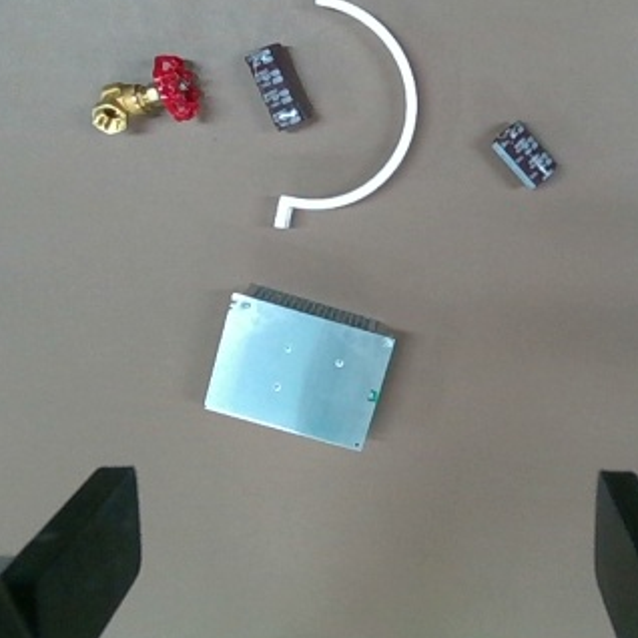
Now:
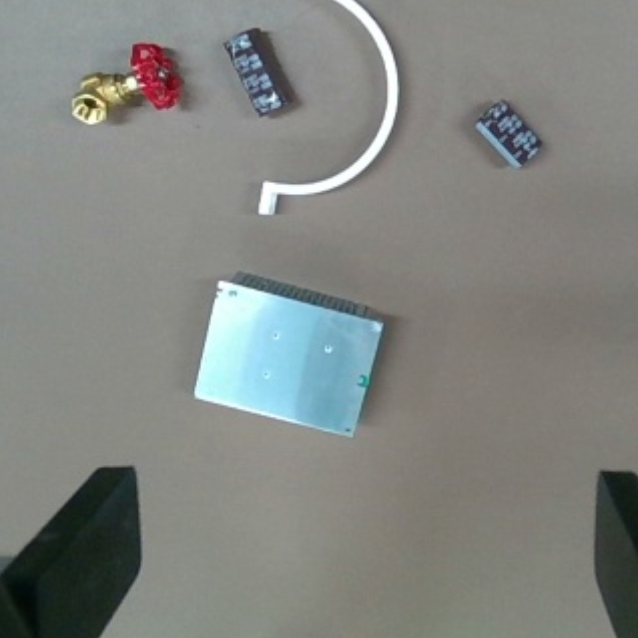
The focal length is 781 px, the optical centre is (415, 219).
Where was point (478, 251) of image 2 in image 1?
[490, 270]
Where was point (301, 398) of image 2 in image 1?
[311, 411]
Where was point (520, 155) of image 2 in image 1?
[535, 176]
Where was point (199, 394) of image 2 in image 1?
[209, 405]
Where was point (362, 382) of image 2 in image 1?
[372, 396]
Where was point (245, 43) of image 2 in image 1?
[267, 57]
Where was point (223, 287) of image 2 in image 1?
[237, 299]
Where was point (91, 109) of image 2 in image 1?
[111, 119]
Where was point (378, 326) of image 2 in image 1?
[389, 341]
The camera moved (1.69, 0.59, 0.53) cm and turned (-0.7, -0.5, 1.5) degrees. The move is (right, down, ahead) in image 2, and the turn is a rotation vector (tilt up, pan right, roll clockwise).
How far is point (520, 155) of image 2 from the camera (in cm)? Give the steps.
Match in image 1: (535, 176)
Lens distortion: small
Corrected for the turn = (535, 176) rotated by (0.7, 0.5, -1.5) degrees = (541, 163)
Shift in x = 541 - 520 = 21 px
Pixels from centre = 541 - 415 = 126 px
Depth = (focal length × move right - pixels from centre × move ahead) / shift = (781 × 1.69 - 126 × 0.53) / 21 = (1319.89 - 66.78) / 21 = 1253.11 / 21 = 59.7 cm
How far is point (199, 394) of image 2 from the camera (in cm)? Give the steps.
Match in image 1: (209, 405)
Lens distortion: small
Corrected for the turn = (209, 405) rotated by (0.7, 0.5, -1.5) degrees = (222, 400)
Shift in x = 222 - 199 = 23 px
Pixels from centre = 222 - 415 = -193 px
Depth = (focal length × move right - pixels from centre × move ahead) / shift = (781 × 1.69 - (-193) × 0.53) / 23 = (1319.89 - (-102.29)) / 23 = 1422.18 / 23 = 61.8 cm
